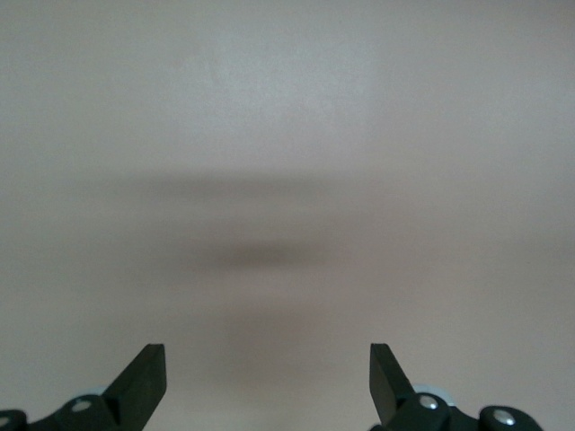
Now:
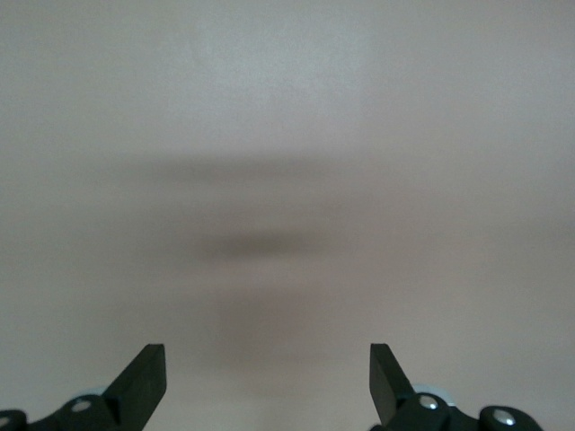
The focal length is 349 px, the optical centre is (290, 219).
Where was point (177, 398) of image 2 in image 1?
[182, 404]
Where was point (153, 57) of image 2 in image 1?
[173, 74]
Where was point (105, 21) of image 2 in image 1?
[131, 41]
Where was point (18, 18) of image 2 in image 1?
[52, 38]
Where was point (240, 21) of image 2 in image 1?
[256, 43]
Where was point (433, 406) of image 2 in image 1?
on the gripper
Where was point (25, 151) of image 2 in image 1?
[49, 159]
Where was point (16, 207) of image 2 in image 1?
[37, 213]
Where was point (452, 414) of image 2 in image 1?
on the gripper
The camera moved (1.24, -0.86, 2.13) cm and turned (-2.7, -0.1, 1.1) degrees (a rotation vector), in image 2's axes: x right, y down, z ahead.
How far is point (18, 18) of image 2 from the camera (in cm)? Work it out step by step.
In image 1: (52, 38)
Lens distortion: small
Corrected for the turn = (52, 38) rotated by (2.7, 0.1, -1.1) degrees = (43, 22)
Disparity in x = 43 - 18 = 25 px
Pixels from centre = 43 - 290 = -247 px
Depth = (focal length * move right - pixels from centre * move ahead) / disparity = (349 * 1.24 - (-247) * 2.13) / 25 = (432.76 - (-526.11)) / 25 = 958.87 / 25 = 38.4 cm
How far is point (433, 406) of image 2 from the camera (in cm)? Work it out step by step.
In image 1: it moves with the camera, so can't triangulate
Depth by eye ≈ 10.2 cm
